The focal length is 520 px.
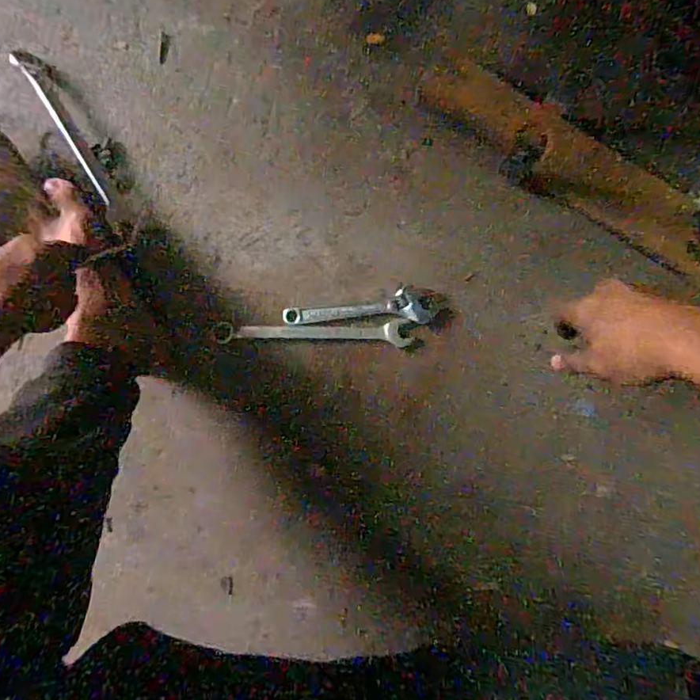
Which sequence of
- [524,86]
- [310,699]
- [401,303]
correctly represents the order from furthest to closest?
1. [401,303]
2. [524,86]
3. [310,699]

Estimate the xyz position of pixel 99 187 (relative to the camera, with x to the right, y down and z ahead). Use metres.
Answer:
(-0.257, -0.168, 0.531)

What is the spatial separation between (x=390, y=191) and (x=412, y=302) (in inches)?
4.69

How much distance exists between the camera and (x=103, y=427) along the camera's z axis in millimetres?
383

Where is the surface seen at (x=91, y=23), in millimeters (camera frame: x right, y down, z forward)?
(-292, -369, 570)

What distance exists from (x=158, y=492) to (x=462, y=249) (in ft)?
1.278

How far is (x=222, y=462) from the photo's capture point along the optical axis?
21.47 inches

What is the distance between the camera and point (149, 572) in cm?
54.1

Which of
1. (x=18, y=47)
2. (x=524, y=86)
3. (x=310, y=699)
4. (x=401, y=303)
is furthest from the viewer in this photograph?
(x=18, y=47)

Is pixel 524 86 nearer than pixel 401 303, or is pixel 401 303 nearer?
pixel 524 86

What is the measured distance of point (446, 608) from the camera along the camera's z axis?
18.04 inches

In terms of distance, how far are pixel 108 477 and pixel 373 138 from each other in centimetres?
39.4

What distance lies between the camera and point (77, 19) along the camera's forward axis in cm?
57.4

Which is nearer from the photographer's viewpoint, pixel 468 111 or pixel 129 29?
pixel 468 111

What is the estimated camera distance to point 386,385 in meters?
0.525

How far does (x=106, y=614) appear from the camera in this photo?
53.2cm

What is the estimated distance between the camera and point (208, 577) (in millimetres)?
542

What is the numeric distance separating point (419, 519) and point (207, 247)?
13.37 inches

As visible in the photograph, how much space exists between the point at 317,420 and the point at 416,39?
39.3 centimetres

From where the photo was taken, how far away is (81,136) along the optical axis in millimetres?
547

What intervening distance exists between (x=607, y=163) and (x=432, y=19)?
0.222 m

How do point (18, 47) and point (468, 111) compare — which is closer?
point (468, 111)

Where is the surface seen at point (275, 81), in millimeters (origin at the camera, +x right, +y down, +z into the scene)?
(-81, -292, 549)
